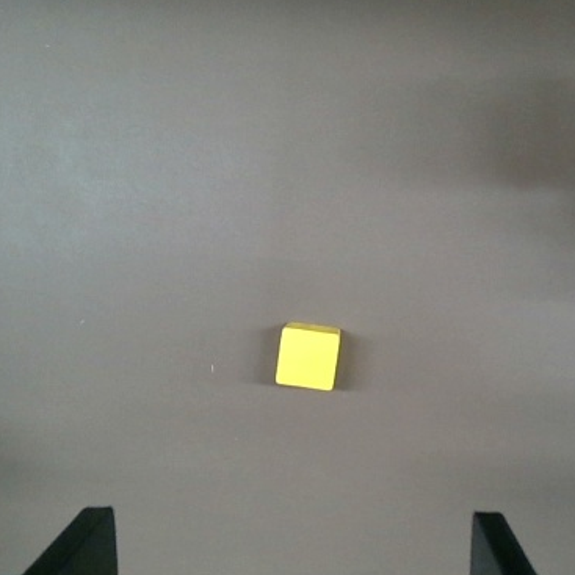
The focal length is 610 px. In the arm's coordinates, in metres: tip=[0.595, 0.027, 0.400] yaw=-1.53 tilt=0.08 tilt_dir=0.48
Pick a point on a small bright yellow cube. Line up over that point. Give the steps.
Small bright yellow cube: at (309, 347)
Going straight down, the gripper lands at: (337, 356)
Error right in the picture ~ -0.024 m
Error up in the picture ~ 0.009 m
Picture right, in the arm's axes = (cos(yaw), sin(yaw)) = (cos(-1.53), sin(-1.53)) = (0.041, -0.999)
Picture up, in the arm's axes = (-sin(yaw), cos(yaw)) = (0.999, 0.041)
Move = error right * picture right + error up * picture up = -0.024 * (0.041, -0.999) + 0.009 * (0.999, 0.041) = (0.008, 0.024) m
Target = tip + move = (0.595, 0.027) + (0.008, 0.024) = (0.603, 0.051) m
Length of the move = sqrt(0.008**2 + 0.024**2) = 0.025 m
Lined up before moving (within 0.02 m)? 0.025 >= 0.02, so no
